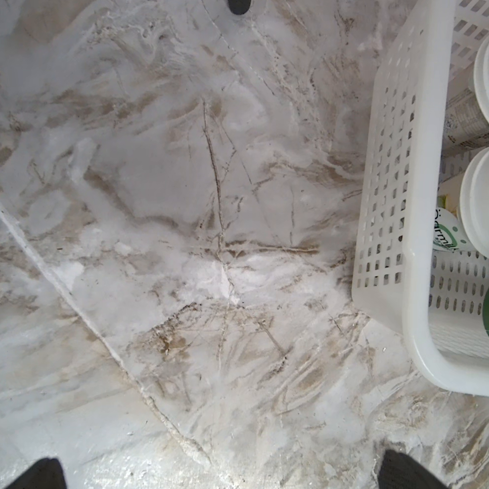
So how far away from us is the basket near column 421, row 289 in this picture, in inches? 6.5 inches
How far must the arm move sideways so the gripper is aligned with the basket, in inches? 3.9 inches right
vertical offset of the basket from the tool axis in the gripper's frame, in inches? 0.4 inches up
